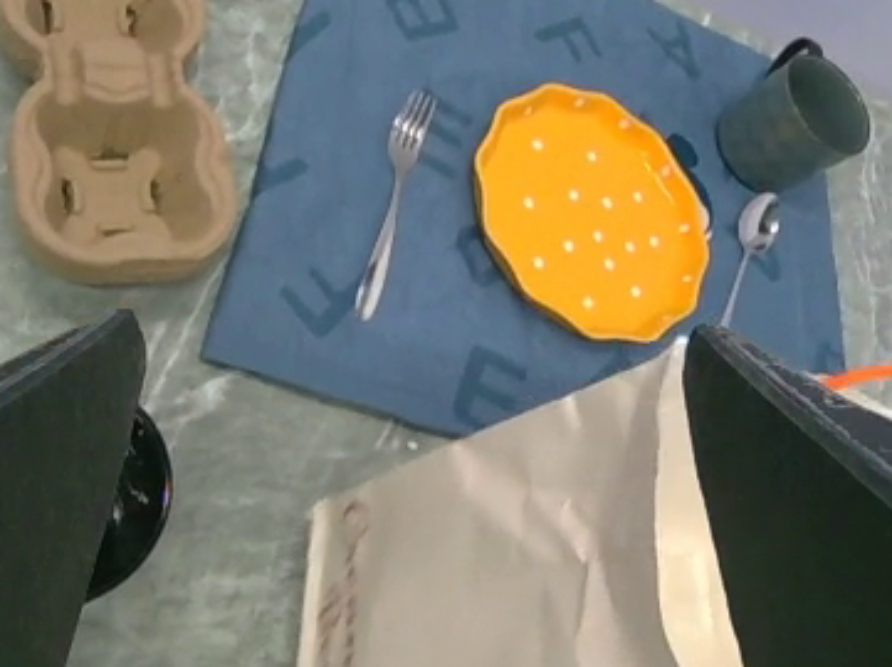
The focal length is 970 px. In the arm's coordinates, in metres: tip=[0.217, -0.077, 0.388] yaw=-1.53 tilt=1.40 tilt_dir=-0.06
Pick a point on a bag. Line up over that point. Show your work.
Bag: at (515, 604)
Where the gripper would land: (23, 597)
Gap right in the image ≈ 0.115 m
Gap up in the image ≈ -0.016 m
Image right, in the arm's axes = (cos(yaw), sin(yaw)) = (cos(-1.53), sin(-1.53)) = (0.041, -0.999)
Image up, in the arm's axes = (-sin(yaw), cos(yaw)) = (0.999, 0.041)
Move = gap right × image right + gap up × image up = 0.115 × (0.041, -0.999) + (-0.016) × (0.999, 0.041) = (-0.011, -0.116) m
Target = tip + move = (0.217, -0.077) + (-0.011, -0.116) = (0.206, -0.193) m
Length of the move = √((-0.011)² + (-0.116)²) = 0.117 m
Lined up already (within 0.02 m)? 0.117 ≥ 0.02, so no
